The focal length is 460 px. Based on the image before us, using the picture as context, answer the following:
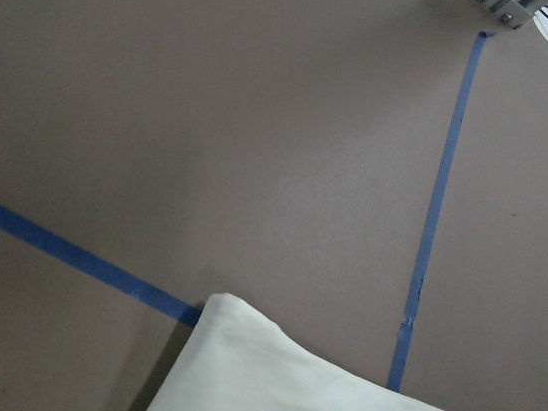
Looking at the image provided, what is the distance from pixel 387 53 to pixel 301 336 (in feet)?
0.773

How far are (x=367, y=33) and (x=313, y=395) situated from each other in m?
0.274

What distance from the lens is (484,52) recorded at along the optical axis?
1.398ft

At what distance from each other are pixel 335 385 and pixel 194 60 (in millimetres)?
221

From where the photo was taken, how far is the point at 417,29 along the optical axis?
1.307ft

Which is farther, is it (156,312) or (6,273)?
(156,312)

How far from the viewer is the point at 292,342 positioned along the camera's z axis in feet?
0.898

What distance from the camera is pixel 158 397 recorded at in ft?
0.772

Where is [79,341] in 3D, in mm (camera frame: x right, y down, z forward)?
(-96, 67, 228)

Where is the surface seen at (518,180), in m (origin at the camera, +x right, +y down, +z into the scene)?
(0.206, -0.022, 0.396)

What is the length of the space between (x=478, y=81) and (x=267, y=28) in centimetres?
20.2

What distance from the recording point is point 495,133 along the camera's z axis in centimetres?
40.1

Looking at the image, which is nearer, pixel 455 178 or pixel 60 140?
pixel 60 140

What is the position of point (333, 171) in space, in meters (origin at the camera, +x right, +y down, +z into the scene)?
(0.041, -0.024, 0.320)

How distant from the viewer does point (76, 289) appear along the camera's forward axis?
0.769ft

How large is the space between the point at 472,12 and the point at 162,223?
359 millimetres

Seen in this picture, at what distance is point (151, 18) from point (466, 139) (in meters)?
0.262

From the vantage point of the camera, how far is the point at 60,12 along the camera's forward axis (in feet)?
0.895

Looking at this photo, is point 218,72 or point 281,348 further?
point 218,72

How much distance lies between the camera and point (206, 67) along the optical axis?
0.303 meters

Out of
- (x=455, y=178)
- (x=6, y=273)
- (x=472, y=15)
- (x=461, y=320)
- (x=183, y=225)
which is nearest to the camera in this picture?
(x=6, y=273)

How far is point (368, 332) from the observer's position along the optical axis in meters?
0.297

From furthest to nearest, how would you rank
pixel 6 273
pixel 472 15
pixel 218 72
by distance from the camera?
1. pixel 472 15
2. pixel 218 72
3. pixel 6 273
